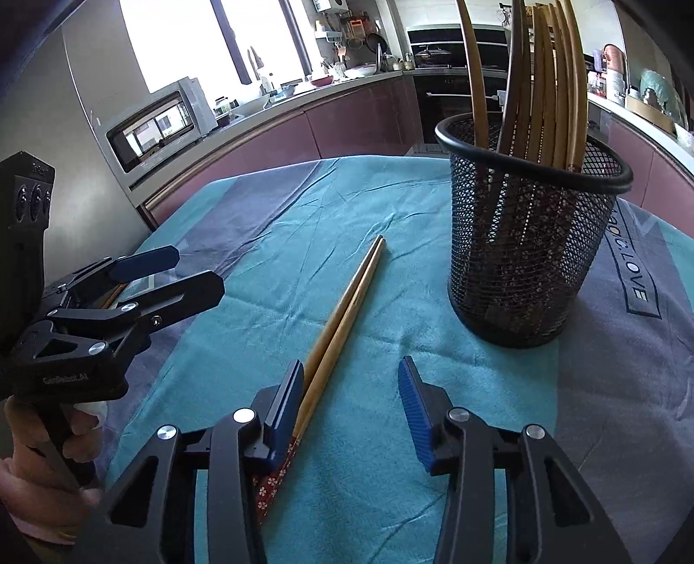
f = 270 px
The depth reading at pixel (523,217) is 2.9 inches.
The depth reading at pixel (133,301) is 4.2 inches.
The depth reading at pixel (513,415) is 3.9 inches.
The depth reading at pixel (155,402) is 5.8 inches.
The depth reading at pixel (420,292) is 6.3 inches.
